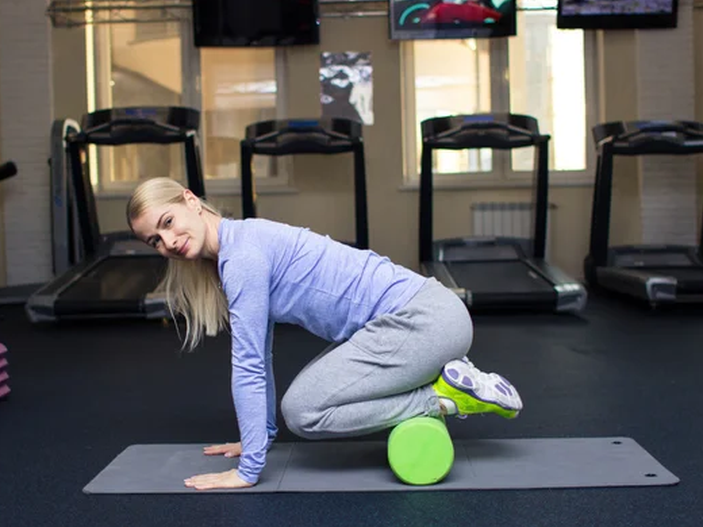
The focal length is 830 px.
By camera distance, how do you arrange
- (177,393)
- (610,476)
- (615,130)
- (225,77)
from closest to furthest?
1. (610,476)
2. (177,393)
3. (615,130)
4. (225,77)

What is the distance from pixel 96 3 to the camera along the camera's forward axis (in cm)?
683

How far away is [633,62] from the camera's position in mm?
6763

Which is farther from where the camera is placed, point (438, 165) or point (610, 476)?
point (438, 165)

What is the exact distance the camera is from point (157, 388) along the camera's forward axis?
3.21 meters

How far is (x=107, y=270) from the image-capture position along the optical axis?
18.5 feet

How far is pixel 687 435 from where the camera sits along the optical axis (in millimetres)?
2366

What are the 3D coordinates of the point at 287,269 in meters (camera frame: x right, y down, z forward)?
(-0.15, 0.01, 1.95)

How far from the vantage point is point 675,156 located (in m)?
6.77

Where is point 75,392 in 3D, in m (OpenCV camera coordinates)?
(-1.06, 0.50, 3.15)

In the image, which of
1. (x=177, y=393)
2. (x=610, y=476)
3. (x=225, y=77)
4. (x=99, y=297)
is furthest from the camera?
(x=225, y=77)

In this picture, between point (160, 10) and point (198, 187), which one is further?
point (160, 10)

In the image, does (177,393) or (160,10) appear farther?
(160,10)

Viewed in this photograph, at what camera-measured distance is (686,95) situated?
6745 mm

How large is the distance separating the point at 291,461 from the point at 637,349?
233 cm

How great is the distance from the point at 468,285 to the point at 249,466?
364cm

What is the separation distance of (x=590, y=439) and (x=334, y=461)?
71cm

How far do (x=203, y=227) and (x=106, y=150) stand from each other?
546 centimetres

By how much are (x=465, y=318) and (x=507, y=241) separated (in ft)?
13.9

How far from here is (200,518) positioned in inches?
68.4

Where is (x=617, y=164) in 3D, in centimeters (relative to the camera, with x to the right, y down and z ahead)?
(221, -83, 693)

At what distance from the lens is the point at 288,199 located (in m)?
6.85

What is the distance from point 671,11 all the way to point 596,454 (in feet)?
17.9
